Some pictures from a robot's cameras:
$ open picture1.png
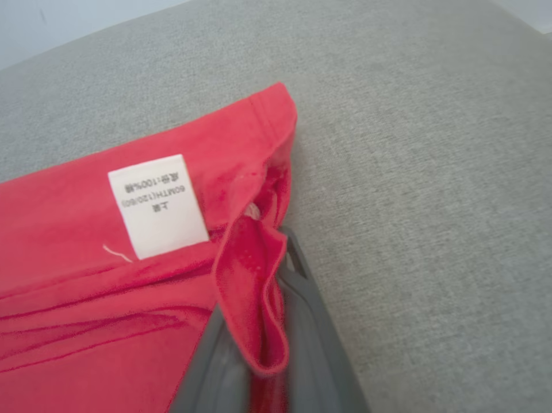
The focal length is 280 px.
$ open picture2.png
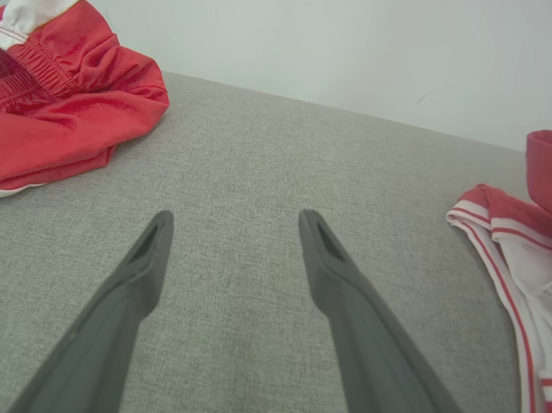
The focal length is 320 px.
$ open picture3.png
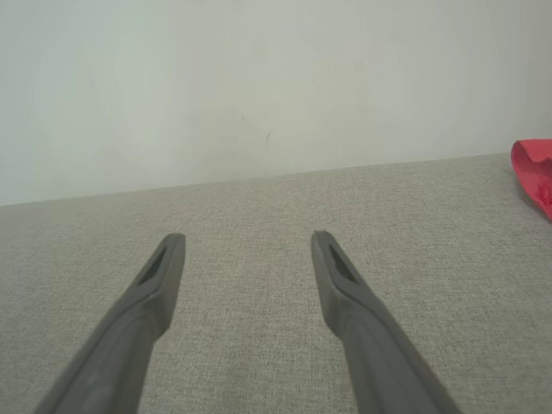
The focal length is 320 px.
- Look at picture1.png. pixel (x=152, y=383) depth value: 9.3 centimetres
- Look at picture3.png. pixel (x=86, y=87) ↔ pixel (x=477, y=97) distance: 58.2 centimetres
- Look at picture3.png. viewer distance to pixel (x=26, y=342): 18.0 centimetres
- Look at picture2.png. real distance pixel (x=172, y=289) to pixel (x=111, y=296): 10.0 centimetres
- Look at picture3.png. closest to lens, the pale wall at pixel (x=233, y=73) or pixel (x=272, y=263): Pixel (x=272, y=263)
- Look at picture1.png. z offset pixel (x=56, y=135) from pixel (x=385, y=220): 7.2 centimetres
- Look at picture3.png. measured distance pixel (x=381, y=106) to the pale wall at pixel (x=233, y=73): 21.5 centimetres
